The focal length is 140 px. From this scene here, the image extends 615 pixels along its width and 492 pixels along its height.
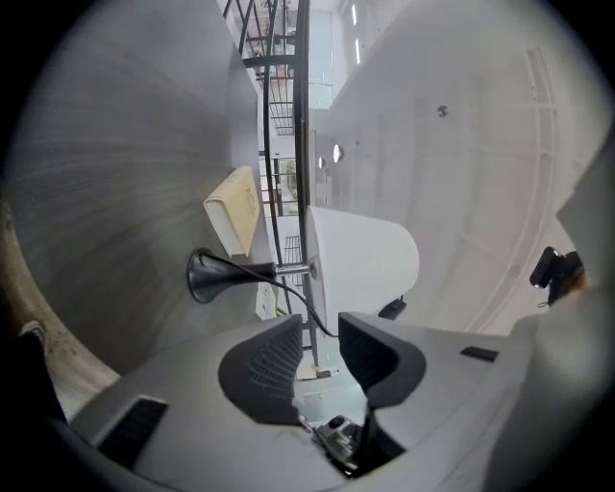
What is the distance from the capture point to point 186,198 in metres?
0.21

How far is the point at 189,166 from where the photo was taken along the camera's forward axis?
0.688 feet

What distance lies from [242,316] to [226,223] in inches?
10.98

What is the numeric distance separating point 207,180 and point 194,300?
0.849 ft

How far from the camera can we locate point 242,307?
1.326 ft

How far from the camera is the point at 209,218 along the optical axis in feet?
0.88

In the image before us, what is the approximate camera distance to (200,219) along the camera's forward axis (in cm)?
24.8

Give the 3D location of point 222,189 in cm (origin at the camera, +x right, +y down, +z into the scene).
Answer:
(-19.9, -12.3, 28.3)

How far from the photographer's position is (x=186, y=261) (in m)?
0.20

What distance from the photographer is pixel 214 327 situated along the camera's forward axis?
0.23 meters

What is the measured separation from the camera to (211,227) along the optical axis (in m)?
0.29

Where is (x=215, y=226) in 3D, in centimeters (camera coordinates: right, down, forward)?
(-21.1, -4.1, 28.4)

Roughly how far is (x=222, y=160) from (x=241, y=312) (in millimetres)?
455

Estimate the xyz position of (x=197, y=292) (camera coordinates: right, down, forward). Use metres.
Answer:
(-0.196, 0.082, 0.205)

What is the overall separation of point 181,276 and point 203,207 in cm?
15.5

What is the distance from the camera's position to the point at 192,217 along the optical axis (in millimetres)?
223
